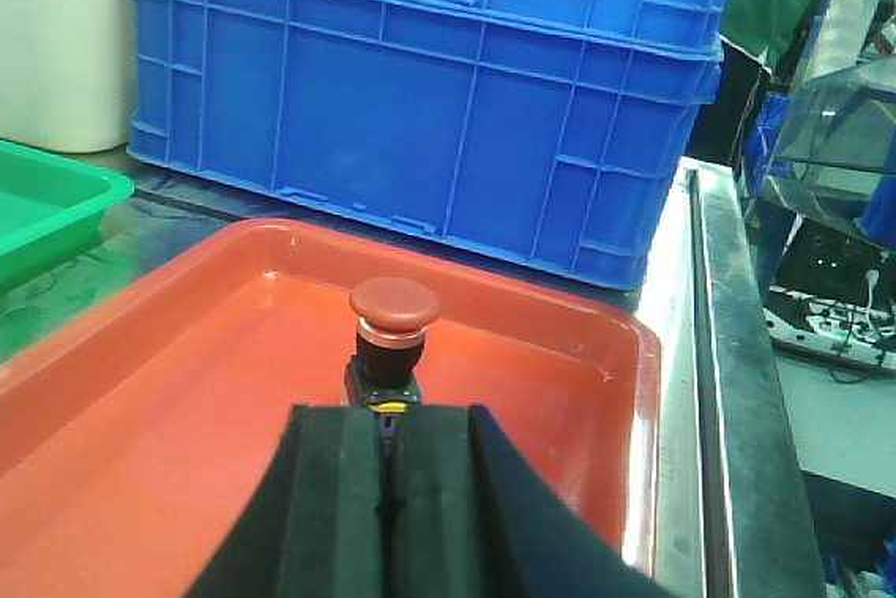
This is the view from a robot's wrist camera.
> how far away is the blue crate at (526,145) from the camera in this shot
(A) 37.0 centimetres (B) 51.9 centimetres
(B)
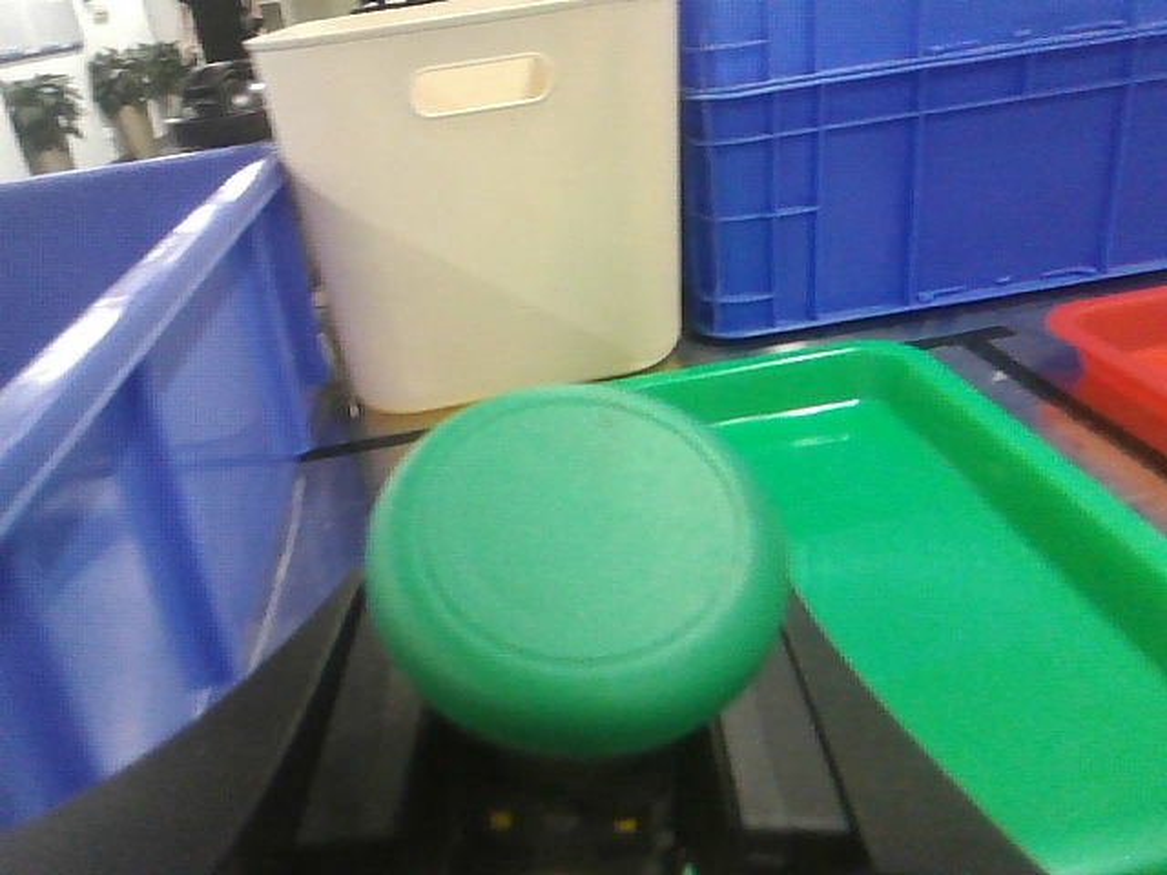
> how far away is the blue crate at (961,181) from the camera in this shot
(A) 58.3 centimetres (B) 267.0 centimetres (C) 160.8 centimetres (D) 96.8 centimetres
(A)
